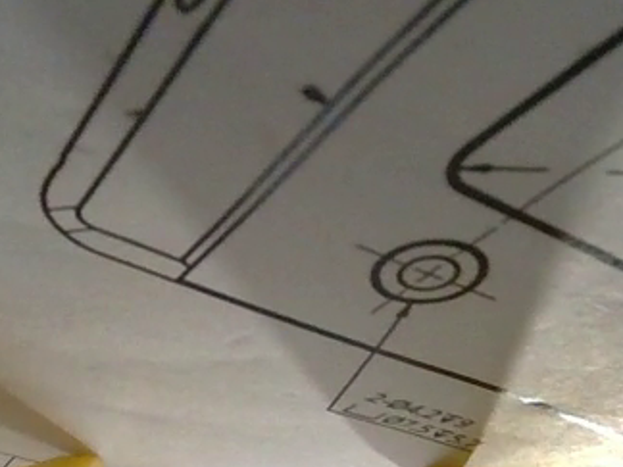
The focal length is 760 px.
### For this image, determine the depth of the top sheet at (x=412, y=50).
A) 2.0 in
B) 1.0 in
A

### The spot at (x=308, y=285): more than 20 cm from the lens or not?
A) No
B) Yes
A

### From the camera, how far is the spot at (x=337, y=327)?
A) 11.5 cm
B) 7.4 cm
B

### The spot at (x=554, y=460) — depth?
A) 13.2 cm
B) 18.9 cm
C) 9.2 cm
C

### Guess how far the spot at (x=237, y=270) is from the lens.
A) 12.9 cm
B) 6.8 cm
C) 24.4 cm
B

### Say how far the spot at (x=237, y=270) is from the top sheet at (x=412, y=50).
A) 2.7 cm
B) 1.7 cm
A

